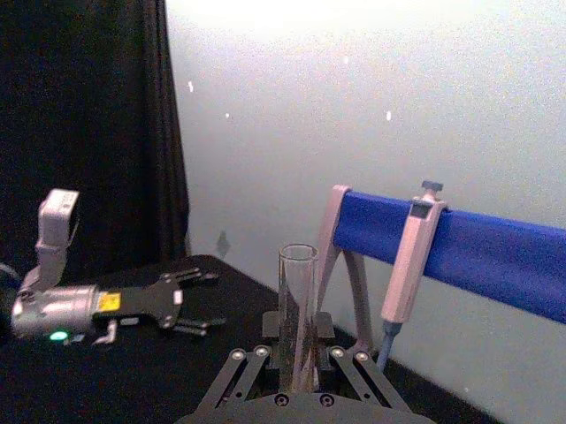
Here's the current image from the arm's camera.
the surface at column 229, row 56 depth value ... 0.757 m
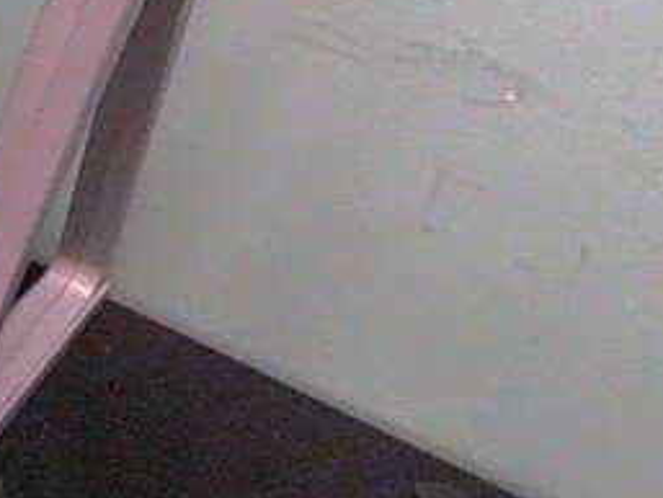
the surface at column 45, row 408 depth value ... 0.360 m
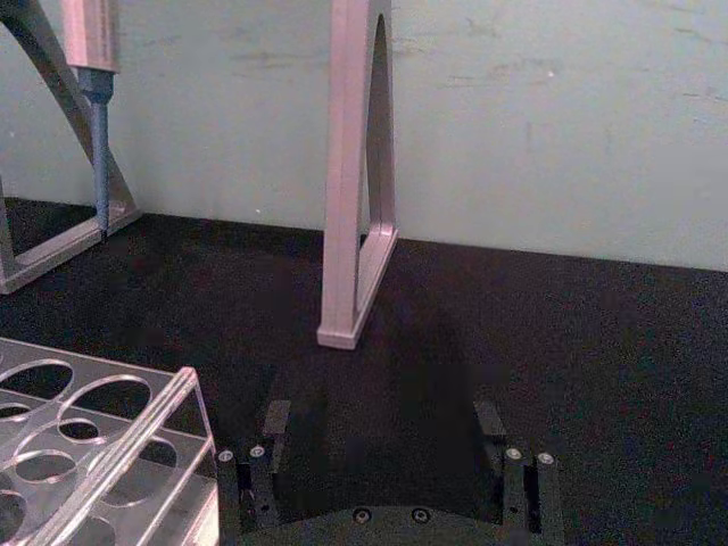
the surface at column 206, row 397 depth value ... 0.257 m
